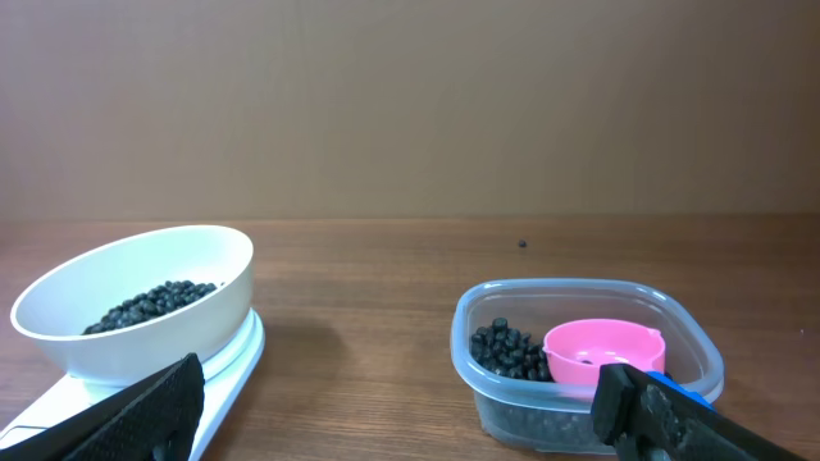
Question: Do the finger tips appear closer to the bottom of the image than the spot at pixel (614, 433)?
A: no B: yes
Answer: A: no

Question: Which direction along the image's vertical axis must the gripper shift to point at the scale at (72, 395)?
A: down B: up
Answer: A: down

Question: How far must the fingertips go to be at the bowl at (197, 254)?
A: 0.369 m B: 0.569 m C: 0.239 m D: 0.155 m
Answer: A: 0.369 m

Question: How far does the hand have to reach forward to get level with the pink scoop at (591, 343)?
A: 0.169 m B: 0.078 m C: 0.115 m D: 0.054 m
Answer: A: 0.169 m

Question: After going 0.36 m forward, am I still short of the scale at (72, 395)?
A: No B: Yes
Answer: A: No

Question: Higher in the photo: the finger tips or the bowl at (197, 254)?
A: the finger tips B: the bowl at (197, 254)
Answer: B: the bowl at (197, 254)

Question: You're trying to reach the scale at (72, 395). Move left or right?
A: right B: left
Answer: B: left

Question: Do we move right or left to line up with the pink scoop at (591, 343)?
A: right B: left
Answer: A: right

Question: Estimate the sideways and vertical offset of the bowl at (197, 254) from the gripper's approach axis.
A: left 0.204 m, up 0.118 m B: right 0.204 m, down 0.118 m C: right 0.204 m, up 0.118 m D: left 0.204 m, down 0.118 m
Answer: D: left 0.204 m, down 0.118 m

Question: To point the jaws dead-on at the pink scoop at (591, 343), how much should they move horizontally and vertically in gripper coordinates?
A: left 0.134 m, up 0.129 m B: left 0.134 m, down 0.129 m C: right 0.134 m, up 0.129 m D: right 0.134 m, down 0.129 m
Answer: D: right 0.134 m, down 0.129 m

